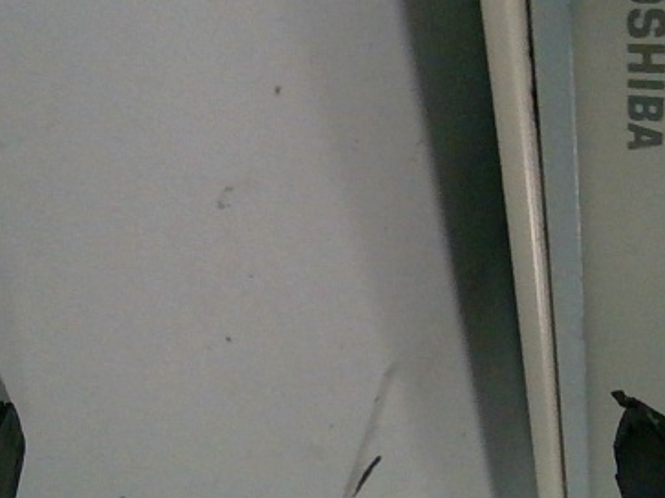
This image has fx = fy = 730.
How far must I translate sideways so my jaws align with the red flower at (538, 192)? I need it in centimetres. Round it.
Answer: not in this picture
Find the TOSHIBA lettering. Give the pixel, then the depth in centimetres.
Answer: (642, 41), 12 centimeters
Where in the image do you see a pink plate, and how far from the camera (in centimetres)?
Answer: can't see any pink plate
